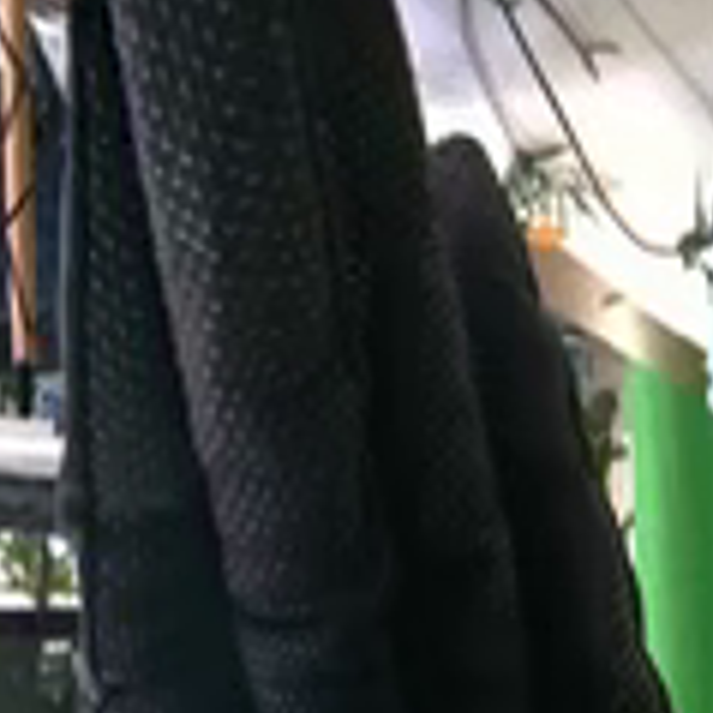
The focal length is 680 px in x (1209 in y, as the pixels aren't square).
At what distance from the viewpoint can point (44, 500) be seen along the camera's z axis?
0.711m

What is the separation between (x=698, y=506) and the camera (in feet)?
3.994

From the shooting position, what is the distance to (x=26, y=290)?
0.998 m

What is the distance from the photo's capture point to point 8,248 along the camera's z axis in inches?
40.31

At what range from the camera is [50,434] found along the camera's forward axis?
0.626 metres

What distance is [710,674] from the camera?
46.08 inches
